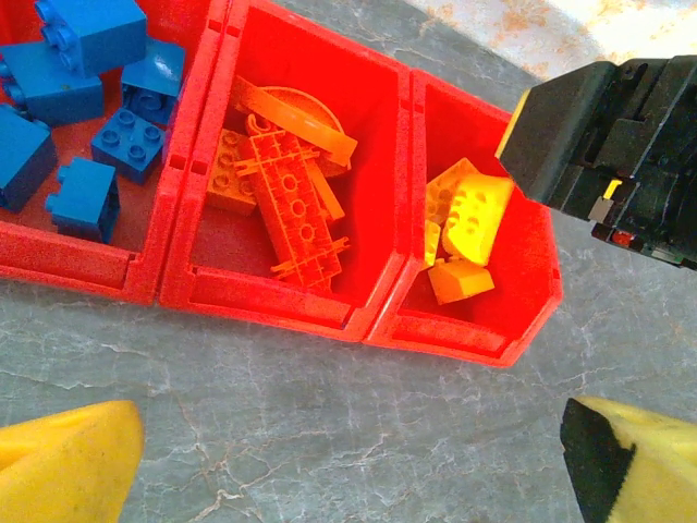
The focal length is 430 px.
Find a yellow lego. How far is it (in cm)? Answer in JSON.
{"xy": [459, 280], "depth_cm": 30.6}
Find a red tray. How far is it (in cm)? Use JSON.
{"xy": [122, 269], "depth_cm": 20.7}
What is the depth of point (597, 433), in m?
0.080
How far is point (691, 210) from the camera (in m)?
0.153
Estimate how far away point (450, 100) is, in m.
0.299
